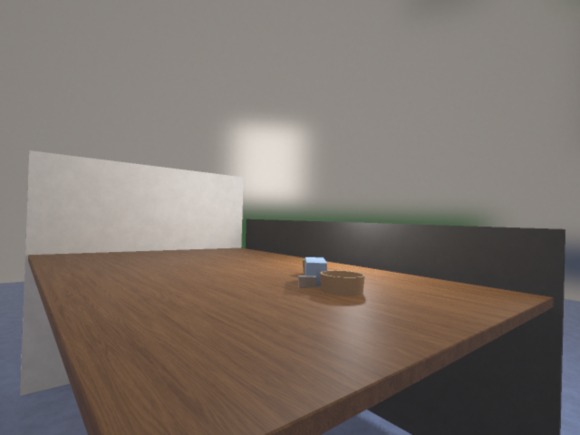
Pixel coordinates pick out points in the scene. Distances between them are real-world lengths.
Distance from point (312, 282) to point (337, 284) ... 12 cm
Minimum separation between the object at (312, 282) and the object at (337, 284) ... 2 cm
